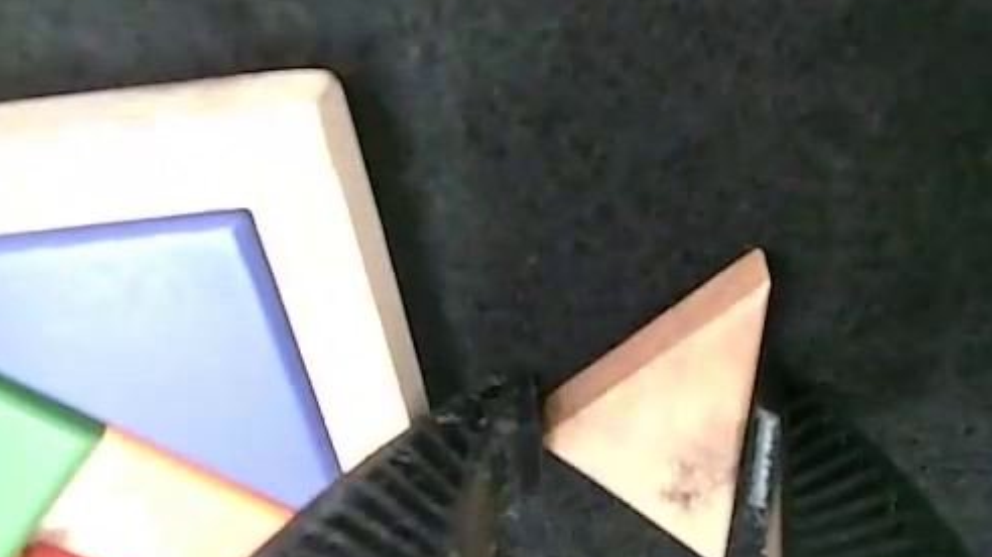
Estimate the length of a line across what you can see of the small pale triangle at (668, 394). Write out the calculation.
Physical span ≈ 2.2 cm
Edges: (573, 376), (751, 410)
Span in the image = sqrt((751 - 573)^2 + (410 - 376)^2) = 181 px
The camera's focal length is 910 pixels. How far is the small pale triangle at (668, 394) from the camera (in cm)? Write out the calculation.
Depth = focal length * physical span / span in the image = 910 * 2.2 / 181 = 11.1 cm
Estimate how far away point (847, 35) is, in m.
0.089
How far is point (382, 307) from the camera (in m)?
0.099
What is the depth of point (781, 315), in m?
0.109
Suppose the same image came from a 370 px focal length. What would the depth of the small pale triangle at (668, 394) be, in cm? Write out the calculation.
Depth = focal length * physical span / span in the image = 370 * 2.2 / 181 = 4.5 cm
